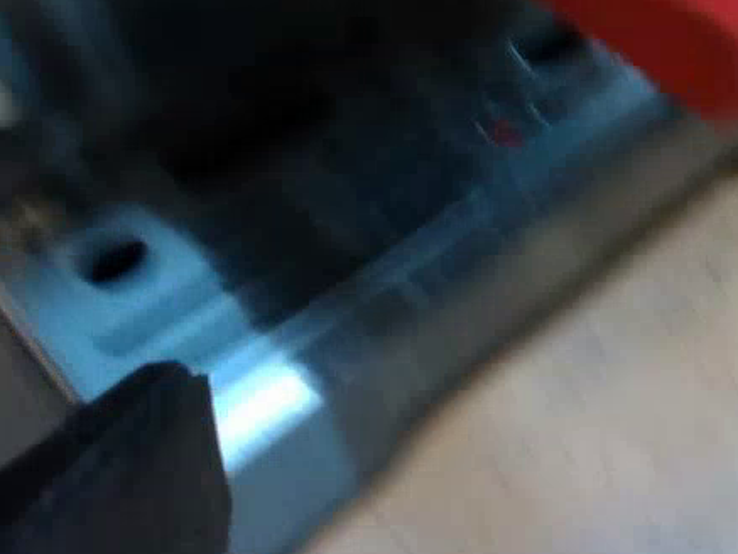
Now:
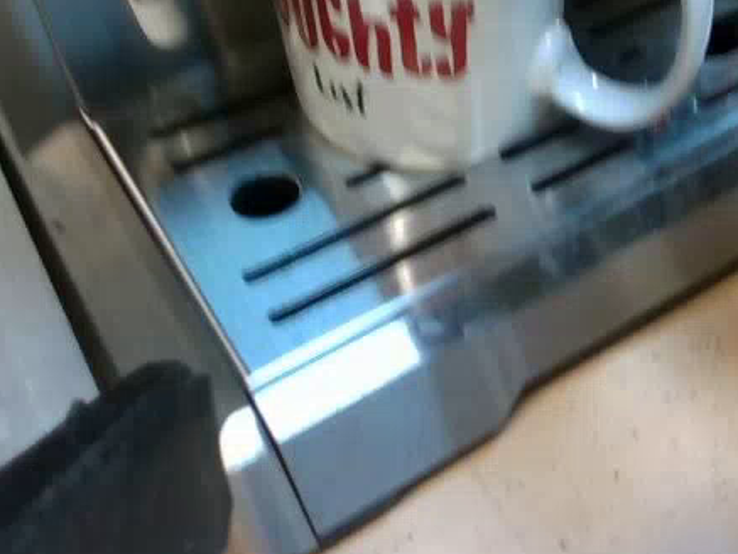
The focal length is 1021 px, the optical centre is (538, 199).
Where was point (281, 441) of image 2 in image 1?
hidden
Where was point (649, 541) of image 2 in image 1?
[550, 546]
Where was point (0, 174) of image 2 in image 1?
out of view
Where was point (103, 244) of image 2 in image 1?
out of view
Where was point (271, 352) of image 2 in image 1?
hidden
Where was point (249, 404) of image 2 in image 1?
hidden
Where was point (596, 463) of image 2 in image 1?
[492, 480]
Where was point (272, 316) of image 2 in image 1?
hidden
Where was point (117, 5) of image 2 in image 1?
out of view
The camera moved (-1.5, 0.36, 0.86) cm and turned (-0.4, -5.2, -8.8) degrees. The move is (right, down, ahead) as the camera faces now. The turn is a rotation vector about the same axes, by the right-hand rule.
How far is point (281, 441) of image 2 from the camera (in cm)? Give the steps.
Match in image 1: hidden, so can't triangulate
Depth: about 23.5 cm
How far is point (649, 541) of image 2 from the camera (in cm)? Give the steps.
Match in image 1: (550, 546)
Lens distortion: small
Corrected for the turn = (550, 546) rotated by (0.4, 5.2, 8.8) degrees = (590, 544)
Disparity in x = 590 - 649 = -59 px
Pixels from centre = 590 - 538 = 52 px
Depth = (focal length * move right - pixels from centre * move ahead) / disparity = (1021 * (-1.5) - 52 * 0.86) / (-59) = (-1531.5 - 44.72) / (-59) = -1576.22 / (-59) = 26.7 cm
